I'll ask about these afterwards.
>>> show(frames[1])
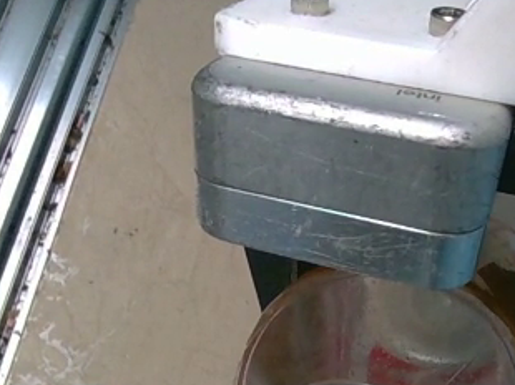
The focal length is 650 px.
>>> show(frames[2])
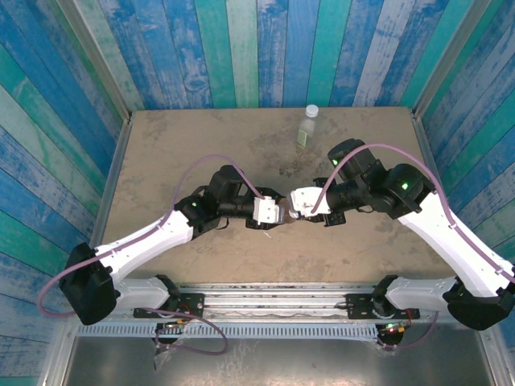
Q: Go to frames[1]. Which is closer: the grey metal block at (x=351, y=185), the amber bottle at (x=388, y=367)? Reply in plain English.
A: Pretty sure it's the grey metal block.
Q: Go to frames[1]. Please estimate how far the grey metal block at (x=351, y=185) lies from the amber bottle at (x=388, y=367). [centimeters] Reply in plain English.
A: Best guess: 5.5 cm.
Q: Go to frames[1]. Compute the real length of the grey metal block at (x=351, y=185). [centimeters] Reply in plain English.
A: 3.9 cm.
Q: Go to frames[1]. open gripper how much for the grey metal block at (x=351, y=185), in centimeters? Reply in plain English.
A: It's about 2.4 cm across.
